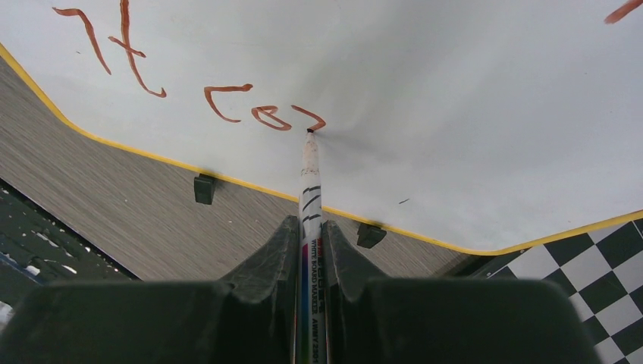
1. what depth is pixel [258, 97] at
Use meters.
roughly 0.159 m
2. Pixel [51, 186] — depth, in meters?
roughly 0.283 m
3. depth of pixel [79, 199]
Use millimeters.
roughly 288 mm
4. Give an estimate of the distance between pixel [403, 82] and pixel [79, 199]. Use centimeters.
roughly 29.6 cm
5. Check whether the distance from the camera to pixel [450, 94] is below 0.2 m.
yes
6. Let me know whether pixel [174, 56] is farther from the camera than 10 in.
no
